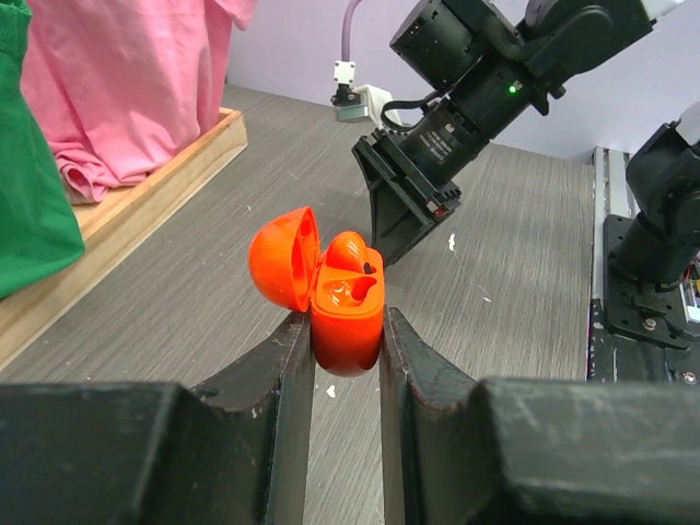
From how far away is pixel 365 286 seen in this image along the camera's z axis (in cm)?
13.0

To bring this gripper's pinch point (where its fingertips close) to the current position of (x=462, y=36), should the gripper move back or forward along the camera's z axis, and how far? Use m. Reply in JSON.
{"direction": "forward", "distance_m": 0.161}

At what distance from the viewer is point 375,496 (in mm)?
285

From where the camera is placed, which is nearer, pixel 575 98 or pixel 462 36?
pixel 462 36

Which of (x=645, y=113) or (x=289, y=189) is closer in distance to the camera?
(x=289, y=189)

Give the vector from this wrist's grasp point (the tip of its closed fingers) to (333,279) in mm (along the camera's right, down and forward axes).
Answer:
(-3, -12, -21)

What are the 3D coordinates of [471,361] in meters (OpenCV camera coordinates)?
(0.105, 0.084, 0.371)

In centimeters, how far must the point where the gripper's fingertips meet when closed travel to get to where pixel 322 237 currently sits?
34.2

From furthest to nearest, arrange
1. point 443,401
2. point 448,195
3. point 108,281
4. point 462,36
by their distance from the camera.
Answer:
point 108,281, point 448,195, point 462,36, point 443,401

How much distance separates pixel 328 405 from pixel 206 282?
0.183m

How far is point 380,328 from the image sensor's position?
0.393 ft

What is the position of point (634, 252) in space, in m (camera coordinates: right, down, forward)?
(0.287, -0.012, 0.428)

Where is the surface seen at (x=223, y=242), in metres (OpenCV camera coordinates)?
(-0.141, -0.025, 0.476)

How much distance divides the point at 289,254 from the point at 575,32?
28.2 cm

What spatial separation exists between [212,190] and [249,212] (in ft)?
0.239

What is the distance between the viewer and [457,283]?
442mm

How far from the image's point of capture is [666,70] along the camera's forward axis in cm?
59.5

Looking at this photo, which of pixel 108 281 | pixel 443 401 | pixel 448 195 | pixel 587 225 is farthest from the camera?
pixel 587 225

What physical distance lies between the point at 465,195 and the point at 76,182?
478 millimetres

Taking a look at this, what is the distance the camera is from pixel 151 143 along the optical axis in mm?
537

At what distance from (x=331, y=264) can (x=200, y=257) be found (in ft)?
1.164

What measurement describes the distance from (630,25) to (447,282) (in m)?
0.255

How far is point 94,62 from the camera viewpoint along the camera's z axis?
1.628 ft

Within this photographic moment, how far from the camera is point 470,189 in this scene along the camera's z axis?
579 mm

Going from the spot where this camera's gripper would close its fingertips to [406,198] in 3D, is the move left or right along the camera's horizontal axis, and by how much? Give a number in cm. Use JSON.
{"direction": "right", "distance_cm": 5.1}

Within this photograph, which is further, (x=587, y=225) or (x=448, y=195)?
(x=587, y=225)

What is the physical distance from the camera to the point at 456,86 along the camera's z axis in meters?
0.346
